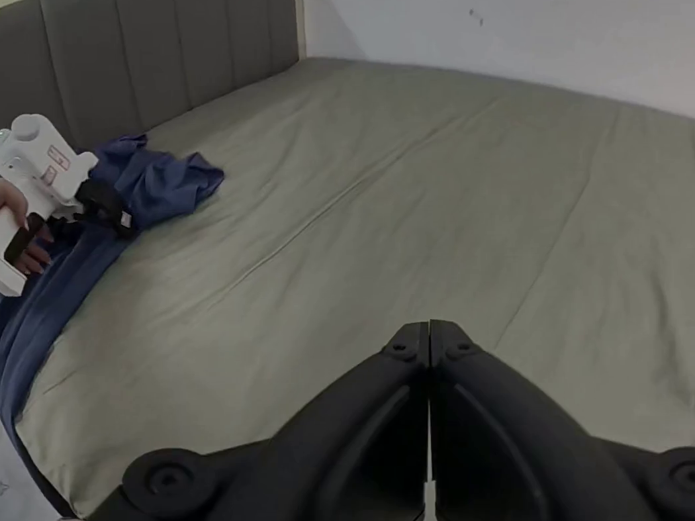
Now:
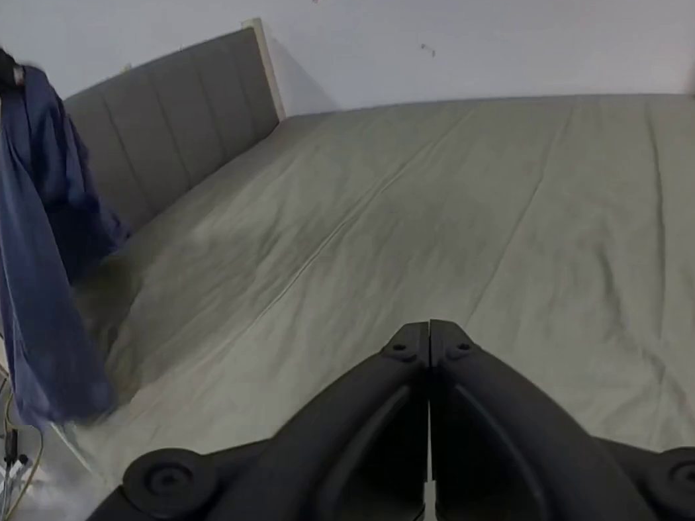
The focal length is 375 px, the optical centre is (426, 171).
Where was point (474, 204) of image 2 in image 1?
[515, 192]
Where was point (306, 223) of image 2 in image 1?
[315, 173]
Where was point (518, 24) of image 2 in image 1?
[578, 14]
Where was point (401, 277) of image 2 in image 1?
[426, 260]
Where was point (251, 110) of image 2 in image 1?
[271, 41]
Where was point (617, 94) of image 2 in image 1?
[662, 112]
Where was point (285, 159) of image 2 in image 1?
[300, 99]
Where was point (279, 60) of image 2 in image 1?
out of view
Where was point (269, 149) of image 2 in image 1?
[283, 85]
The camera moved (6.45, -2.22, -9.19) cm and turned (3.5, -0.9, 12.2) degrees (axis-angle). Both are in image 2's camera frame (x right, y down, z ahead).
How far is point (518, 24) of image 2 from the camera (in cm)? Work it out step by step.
In image 1: (578, 14)
Lens distortion: too large to triangulate
Depth ≈ 102.0 cm
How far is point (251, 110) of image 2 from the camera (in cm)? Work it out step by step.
In image 1: (271, 41)
Lens distortion: too large to triangulate
Depth ≈ 115.0 cm
